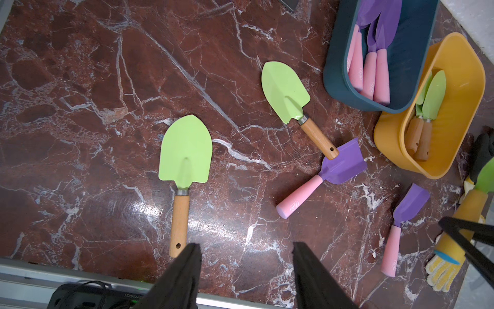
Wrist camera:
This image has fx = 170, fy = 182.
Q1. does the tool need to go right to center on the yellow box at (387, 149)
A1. Yes.

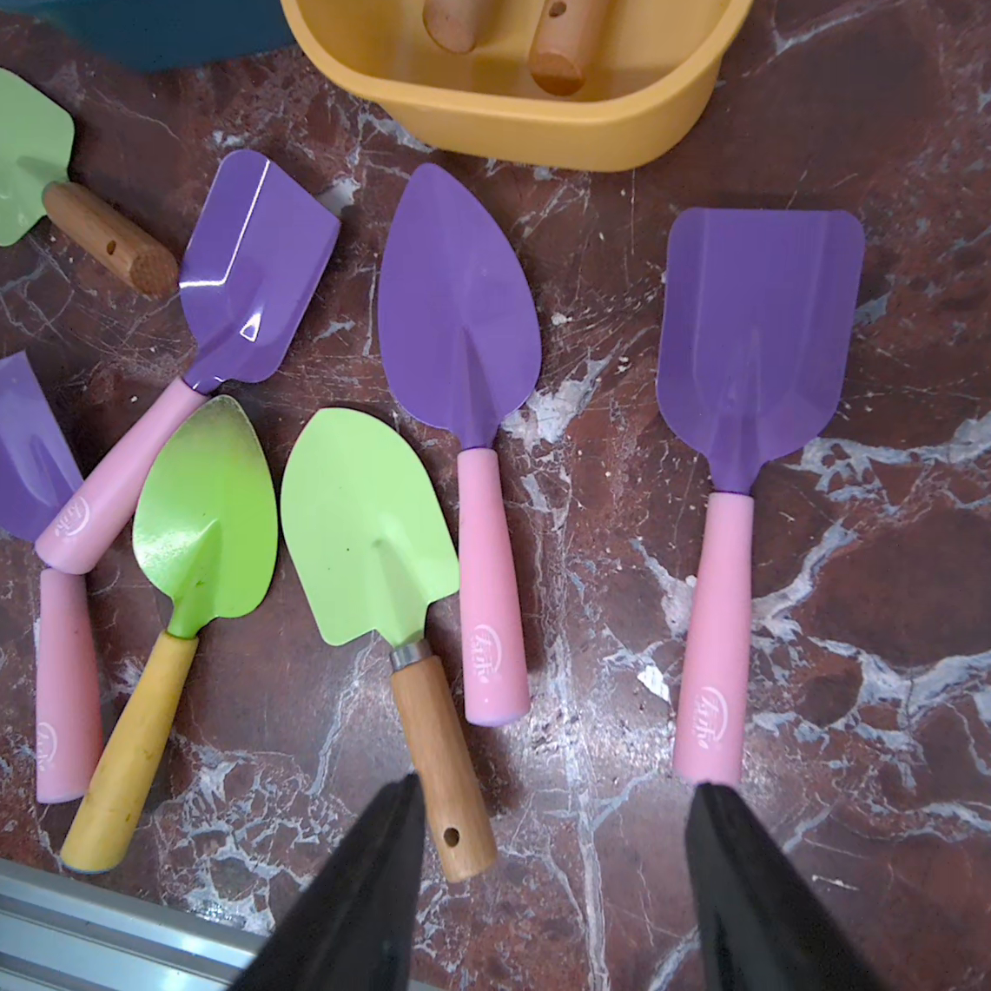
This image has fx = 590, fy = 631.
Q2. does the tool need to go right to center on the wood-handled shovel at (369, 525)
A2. No.

